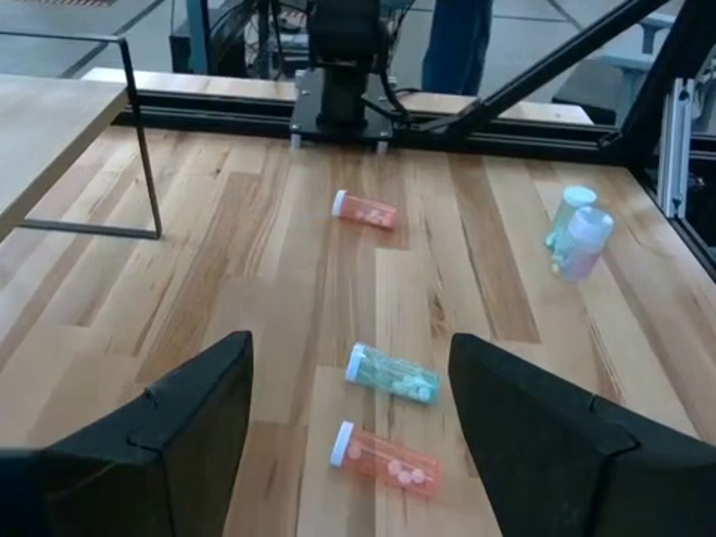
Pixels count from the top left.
> which one is more distant point [361, 252] or point [84, 63]
[a] point [361, 252]
[b] point [84, 63]
[b] point [84, 63]
> which one is more distant point [339, 227] or point [3, 487]
[a] point [3, 487]
[b] point [339, 227]
[b] point [339, 227]
> which one is more distant point [234, 69] or point [254, 427]
[a] point [234, 69]
[b] point [254, 427]
[a] point [234, 69]
> please estimate depth for point [9, 358]
[a] 56.2 cm
[b] 32.2 cm
[b] 32.2 cm
> Kindly provide the distance between point [84, 63] and point [3, 487].
[a] 607.1 cm
[b] 315.4 cm
[b] 315.4 cm
